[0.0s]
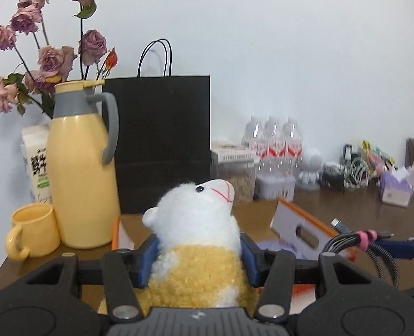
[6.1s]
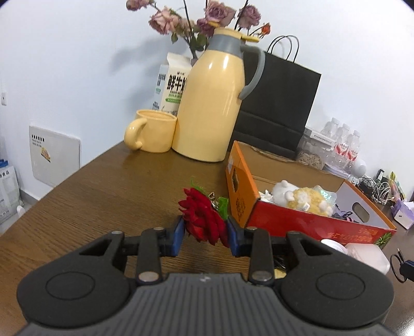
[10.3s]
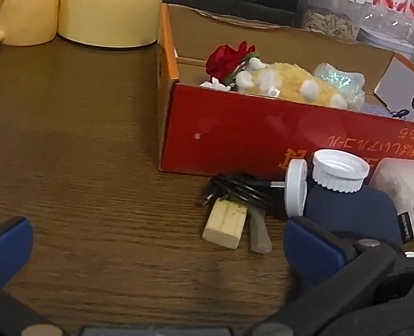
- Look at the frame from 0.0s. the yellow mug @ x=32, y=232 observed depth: 0.361 m
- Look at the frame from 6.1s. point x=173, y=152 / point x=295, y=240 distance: 0.379 m
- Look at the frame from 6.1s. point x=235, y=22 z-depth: 0.399 m
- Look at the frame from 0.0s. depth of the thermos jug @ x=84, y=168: 0.394 m
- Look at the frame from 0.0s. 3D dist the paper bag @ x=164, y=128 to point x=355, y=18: 0.857 m
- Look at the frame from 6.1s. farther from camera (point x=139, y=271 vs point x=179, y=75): point x=179, y=75
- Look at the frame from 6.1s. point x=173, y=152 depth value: 0.437 m
